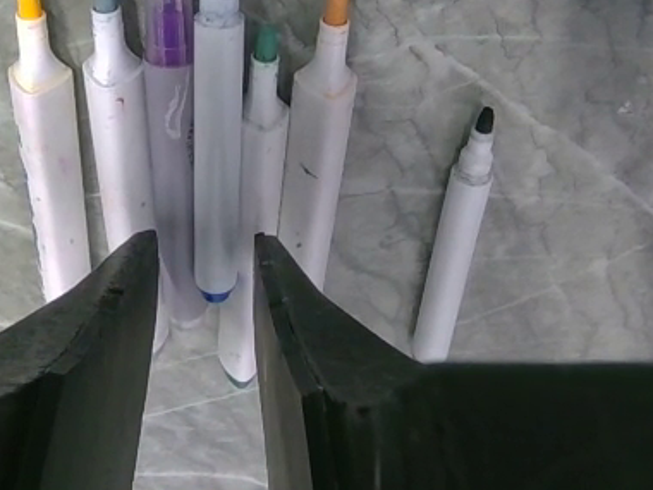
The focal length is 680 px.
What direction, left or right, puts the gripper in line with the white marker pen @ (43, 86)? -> To grasp the white marker pen @ (43, 86), the jaws have to slide left.
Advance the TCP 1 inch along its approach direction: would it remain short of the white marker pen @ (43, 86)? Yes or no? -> No
